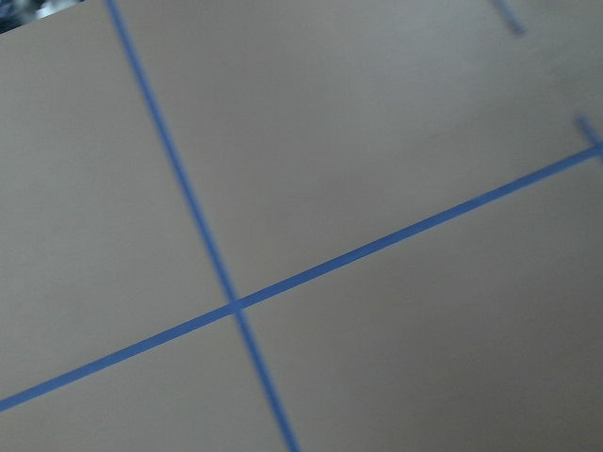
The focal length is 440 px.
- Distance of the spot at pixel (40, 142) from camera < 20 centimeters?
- no
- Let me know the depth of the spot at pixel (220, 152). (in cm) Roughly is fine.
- 40 centimeters
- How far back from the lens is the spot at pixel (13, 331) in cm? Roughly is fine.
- 41 centimeters
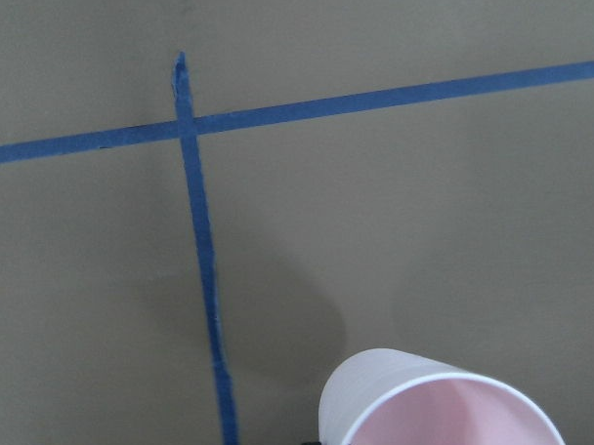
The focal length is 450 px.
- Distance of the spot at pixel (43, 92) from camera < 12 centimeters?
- no
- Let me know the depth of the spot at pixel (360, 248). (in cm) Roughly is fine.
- 27 centimeters
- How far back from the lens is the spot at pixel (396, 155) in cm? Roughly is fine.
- 27 centimeters
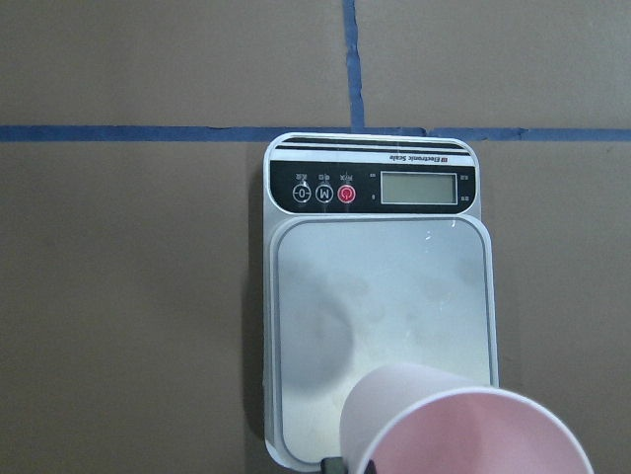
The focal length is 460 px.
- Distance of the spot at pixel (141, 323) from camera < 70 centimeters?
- yes
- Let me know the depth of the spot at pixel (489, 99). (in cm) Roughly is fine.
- 34 centimeters
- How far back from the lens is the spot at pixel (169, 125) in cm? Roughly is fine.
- 30 centimeters
